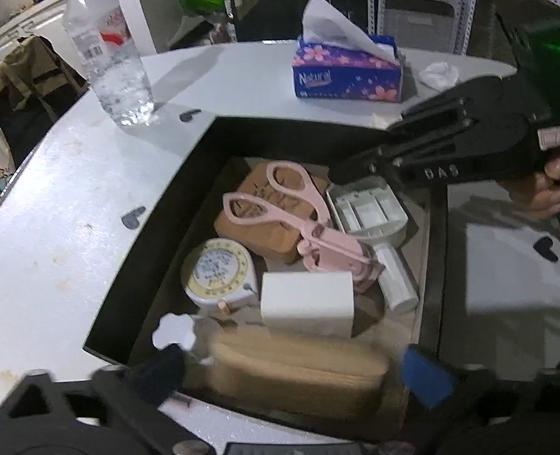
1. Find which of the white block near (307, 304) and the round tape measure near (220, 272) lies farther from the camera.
The round tape measure
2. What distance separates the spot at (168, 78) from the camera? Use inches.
18.5 inches
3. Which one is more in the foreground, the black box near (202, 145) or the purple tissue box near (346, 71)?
The black box
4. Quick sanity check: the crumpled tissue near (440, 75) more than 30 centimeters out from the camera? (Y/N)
Y
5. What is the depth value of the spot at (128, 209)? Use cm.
31.1 centimeters
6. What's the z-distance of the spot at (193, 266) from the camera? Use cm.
23.6 centimeters
